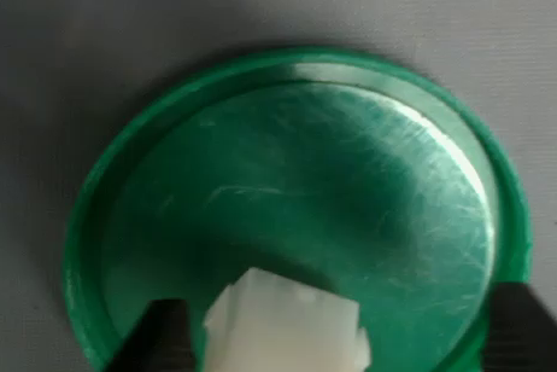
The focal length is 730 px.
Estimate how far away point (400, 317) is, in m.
0.15
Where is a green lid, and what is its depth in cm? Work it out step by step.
Position in the image: (322, 168)
Edges: (88, 177), (515, 279)
Span in pixels = sqrt((515 - 88)^2 + (279 - 177)^2) = 439 px
Actual span: about 8.9 cm
Distance from the camera = focal length * actual span / span in pixels = 730 * 8.9 / 439 = 14.8 cm
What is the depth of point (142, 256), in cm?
14.5
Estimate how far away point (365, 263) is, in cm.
15.0
